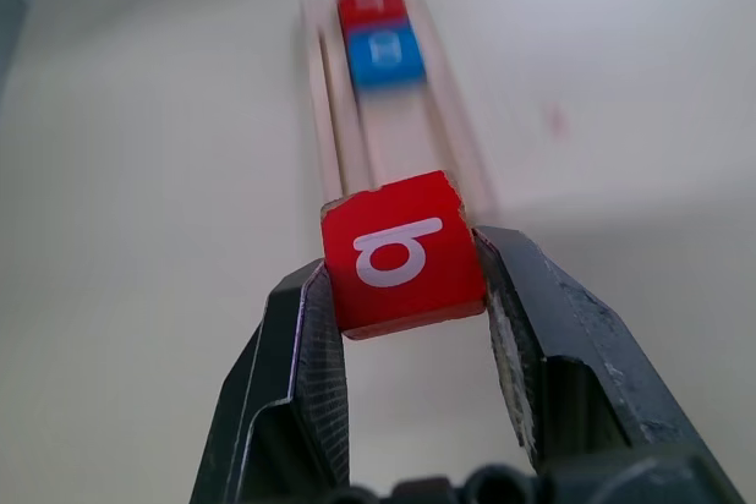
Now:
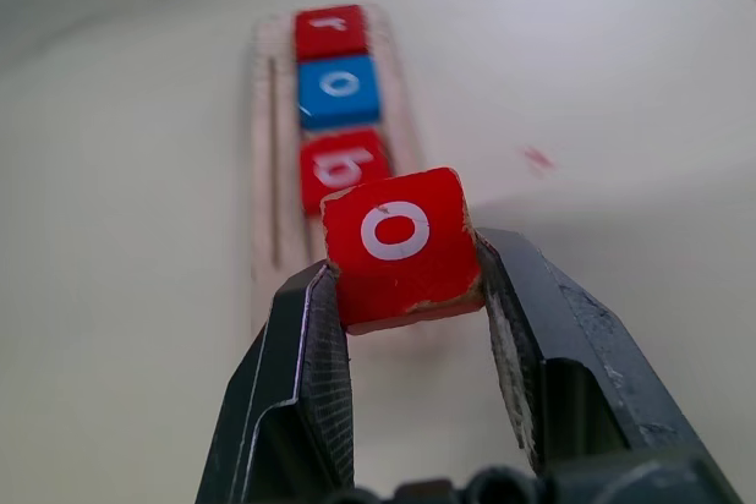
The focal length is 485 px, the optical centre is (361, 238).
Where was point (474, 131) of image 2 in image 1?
[506, 92]
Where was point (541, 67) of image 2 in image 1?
[569, 34]
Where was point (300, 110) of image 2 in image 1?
[348, 73]
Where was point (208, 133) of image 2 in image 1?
[267, 94]
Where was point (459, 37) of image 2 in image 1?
[492, 7]
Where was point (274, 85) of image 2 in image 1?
[325, 51]
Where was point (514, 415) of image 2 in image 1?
on the gripper
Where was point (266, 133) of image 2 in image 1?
[318, 94]
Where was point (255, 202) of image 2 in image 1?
[311, 152]
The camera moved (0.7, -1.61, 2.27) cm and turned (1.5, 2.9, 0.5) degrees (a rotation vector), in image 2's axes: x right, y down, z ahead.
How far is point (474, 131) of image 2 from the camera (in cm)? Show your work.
Match in image 1: (506, 92)
Lens distortion: small
Without the rotation = (506, 92) rotated by (-1.5, -2.9, -0.5) degrees = (477, 106)
Shift in y = 106 - 131 = -25 px
Pixels from centre = 106 - 238 = -132 px
Depth = (focal length * move down - pixels from centre * move ahead) / shift = (485 * (-1.61) - (-132) * 2.27) / (-25) = (-780.85 - (-299.64)) / (-25) = -481.21 / (-25) = 19.2 cm
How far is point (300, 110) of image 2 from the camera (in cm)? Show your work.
Match in image 1: (348, 73)
Lens distortion: small
Without the rotation = (348, 73) rotated by (-1.5, -2.9, -0.5) degrees = (322, 87)
Shift in y = 87 - 110 = -23 px
Pixels from centre = 87 - 238 = -151 px
Depth = (focal length * move down - pixels from centre * move ahead) / shift = (485 * (-1.61) - (-151) * 2.27) / (-23) = (-780.85 - (-342.77)) / (-23) = -438.08 / (-23) = 19.0 cm
